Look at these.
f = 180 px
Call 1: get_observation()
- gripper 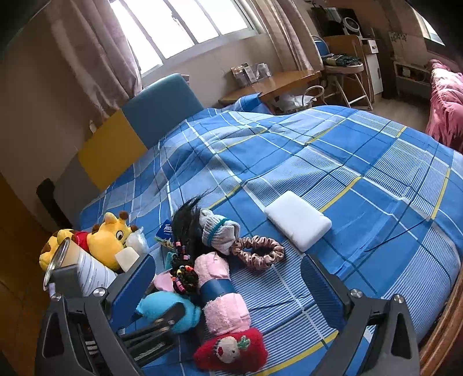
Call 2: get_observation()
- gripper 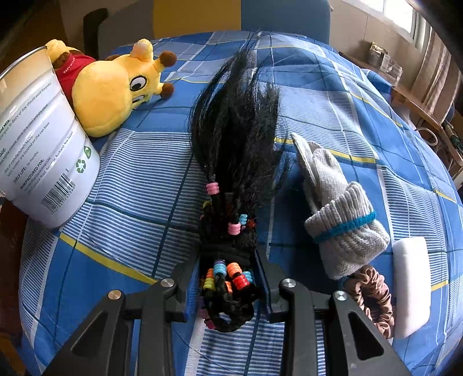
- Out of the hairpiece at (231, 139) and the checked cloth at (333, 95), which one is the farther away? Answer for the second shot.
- the checked cloth
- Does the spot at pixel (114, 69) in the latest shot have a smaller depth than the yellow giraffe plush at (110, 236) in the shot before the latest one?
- yep
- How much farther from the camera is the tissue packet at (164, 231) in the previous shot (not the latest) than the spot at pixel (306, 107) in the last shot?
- 130 mm
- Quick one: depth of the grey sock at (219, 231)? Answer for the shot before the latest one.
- 256 mm
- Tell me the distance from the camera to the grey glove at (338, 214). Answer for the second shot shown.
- 92 mm
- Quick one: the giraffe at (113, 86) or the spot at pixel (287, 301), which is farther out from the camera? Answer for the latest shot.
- the giraffe at (113, 86)
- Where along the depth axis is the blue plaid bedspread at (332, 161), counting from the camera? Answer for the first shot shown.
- 292 mm
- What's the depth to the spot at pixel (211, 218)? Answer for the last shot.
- 103 mm
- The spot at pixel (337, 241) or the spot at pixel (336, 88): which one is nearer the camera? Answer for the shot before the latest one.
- the spot at pixel (337, 241)
